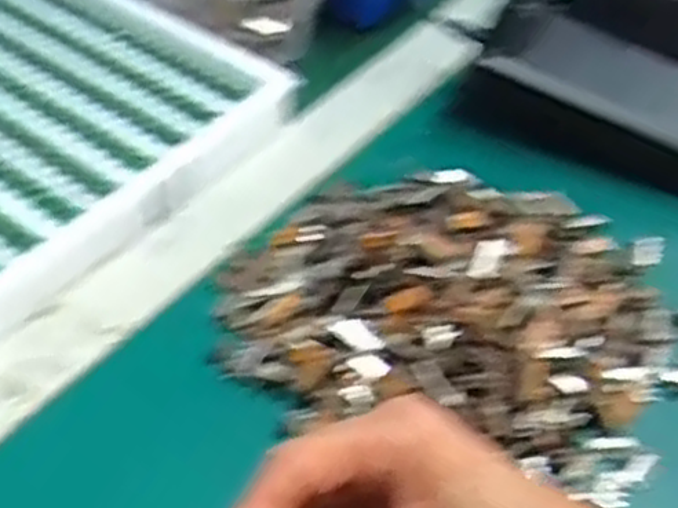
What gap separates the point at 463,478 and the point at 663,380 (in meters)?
0.157

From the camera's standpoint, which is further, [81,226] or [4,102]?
[4,102]

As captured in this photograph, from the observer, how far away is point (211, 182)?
49.7 cm

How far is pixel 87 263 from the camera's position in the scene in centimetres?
45.2

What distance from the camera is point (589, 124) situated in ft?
1.729

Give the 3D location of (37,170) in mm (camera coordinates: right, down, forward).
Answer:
(-149, -42, 483)

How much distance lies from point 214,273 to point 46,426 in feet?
0.379

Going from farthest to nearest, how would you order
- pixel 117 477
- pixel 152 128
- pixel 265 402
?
pixel 152 128, pixel 265 402, pixel 117 477

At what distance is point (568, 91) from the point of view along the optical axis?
1.711ft

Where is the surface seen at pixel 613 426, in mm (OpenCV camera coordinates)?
(110, 70, 415)

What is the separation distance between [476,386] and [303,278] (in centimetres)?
9.1

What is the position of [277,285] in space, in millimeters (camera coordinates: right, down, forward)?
(-28, 14, 444)

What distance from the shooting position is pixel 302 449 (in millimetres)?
317

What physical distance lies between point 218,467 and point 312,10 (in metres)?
0.295

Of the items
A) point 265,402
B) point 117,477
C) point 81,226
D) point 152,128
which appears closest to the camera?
point 117,477

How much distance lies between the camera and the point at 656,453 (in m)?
0.408

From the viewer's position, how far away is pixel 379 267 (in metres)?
0.420

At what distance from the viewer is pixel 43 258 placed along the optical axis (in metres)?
0.442

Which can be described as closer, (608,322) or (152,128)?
(608,322)

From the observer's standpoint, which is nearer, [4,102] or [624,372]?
[624,372]

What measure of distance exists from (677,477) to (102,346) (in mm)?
243

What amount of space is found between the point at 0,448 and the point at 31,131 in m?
0.196

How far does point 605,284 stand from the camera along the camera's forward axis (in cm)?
45.0
